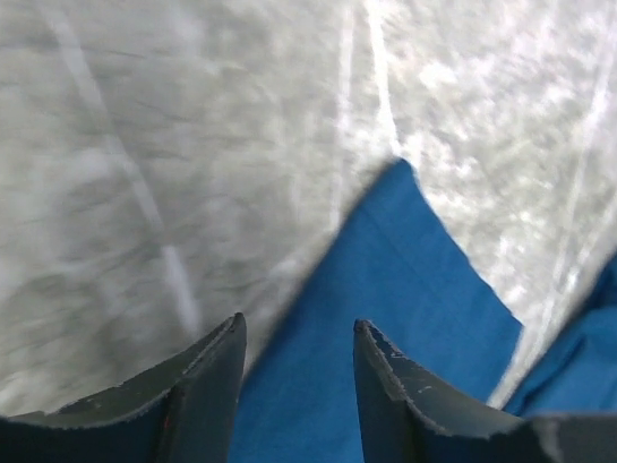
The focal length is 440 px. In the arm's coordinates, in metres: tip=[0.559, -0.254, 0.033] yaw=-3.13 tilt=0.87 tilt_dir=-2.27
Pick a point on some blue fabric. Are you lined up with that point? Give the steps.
Blue fabric: pixel (395, 271)
Spot straight below the gripper: (272, 314)
Error right in the image ≈ 0.059 m
Error up in the image ≈ 0.008 m
Image right, in the arm's axes = (cos(yaw), sin(yaw)) = (cos(-3.13), sin(-3.13)) = (-1.000, -0.012)
Image up, in the arm's axes = (-sin(yaw), cos(yaw)) = (0.012, -1.000)
Move = error right × image right + error up × image up = 0.059 × (-1.000, -0.012) + 0.008 × (0.012, -1.000) = (-0.059, -0.009) m
Target = tip + move = (0.559, -0.254) + (-0.059, -0.009) = (0.500, -0.263) m
Length of the move = √((-0.059)² + (-0.009)²) = 0.060 m
Lined up (within 0.02 m)? 0.060 ≥ 0.02, so no
